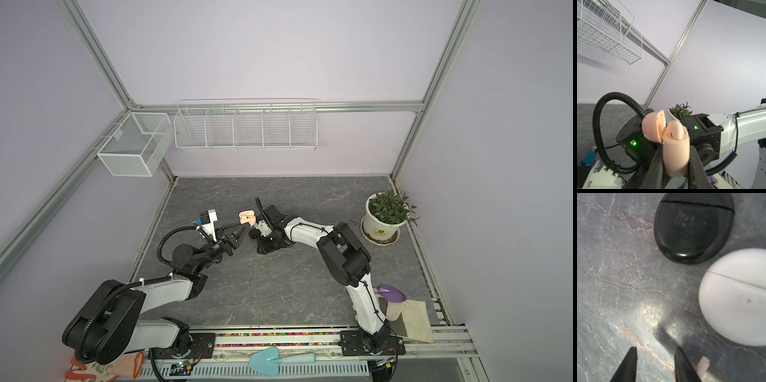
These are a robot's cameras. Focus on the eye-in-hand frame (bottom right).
Determine whether the white case located at x=755, y=296 is within 1 in of the end-effector fingertips. Return a boolean.
Answer:
False
I wonder which is closer to the gripper fingertips, the small pale pink stub located at x=703, y=364 or the black case located at x=693, y=221.
Answer:
The small pale pink stub.
